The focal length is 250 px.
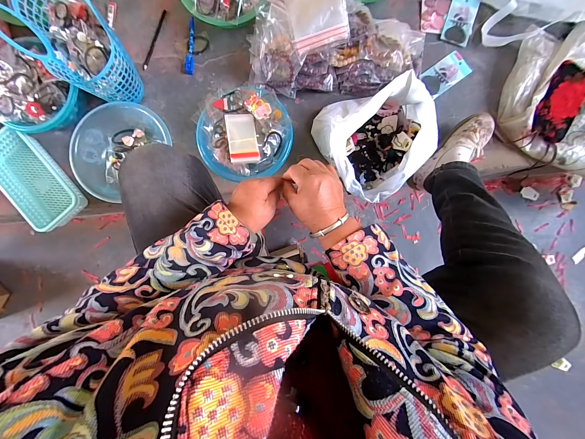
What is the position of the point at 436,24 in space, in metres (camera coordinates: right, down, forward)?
(0.405, -0.547, 0.690)

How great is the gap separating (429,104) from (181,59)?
0.64m

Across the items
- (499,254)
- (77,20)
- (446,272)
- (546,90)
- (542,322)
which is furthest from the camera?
(546,90)

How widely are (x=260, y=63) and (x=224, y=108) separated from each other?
14.4 cm

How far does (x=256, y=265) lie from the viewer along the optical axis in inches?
14.56

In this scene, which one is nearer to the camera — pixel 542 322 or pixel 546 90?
pixel 542 322

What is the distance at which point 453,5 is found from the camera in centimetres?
69.1

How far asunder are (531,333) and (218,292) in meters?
0.36

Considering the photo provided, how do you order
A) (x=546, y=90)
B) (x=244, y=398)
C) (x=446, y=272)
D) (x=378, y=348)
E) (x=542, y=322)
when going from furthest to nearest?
(x=546, y=90), (x=446, y=272), (x=542, y=322), (x=378, y=348), (x=244, y=398)

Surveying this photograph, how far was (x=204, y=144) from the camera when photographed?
0.59 metres

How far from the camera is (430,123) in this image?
540 mm

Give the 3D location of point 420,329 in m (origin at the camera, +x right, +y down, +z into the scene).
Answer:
(0.151, 0.130, 0.290)

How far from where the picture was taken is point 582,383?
0.82 metres

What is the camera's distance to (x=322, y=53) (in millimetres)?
591

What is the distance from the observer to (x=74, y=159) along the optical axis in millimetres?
612

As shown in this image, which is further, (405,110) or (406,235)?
(406,235)

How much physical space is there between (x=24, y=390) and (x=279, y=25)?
715 mm

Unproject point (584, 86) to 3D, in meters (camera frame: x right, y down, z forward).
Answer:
(0.757, -0.344, 0.638)

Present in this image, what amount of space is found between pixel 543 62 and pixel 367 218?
60.5 cm

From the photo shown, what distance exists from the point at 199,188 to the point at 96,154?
39.9 centimetres

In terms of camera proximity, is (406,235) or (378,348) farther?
(406,235)

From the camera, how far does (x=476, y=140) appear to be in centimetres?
59.7

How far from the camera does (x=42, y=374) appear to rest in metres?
0.15
